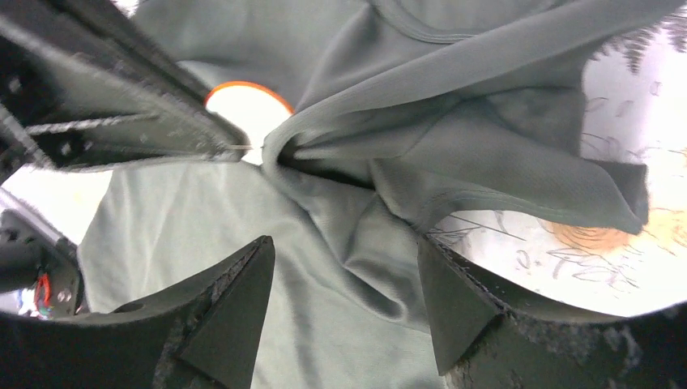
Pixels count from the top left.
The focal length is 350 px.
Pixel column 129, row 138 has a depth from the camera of 14.8 centimetres.
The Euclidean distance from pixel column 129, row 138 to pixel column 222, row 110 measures 4.4 centimetres.
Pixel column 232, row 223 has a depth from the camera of 29.7 centimetres.
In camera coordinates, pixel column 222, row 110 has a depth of 14.2 centimetres.
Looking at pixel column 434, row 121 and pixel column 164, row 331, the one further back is pixel column 434, row 121.
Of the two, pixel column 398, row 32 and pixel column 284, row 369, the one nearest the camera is pixel column 398, row 32.
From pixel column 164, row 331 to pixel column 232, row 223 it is 24.3 centimetres.
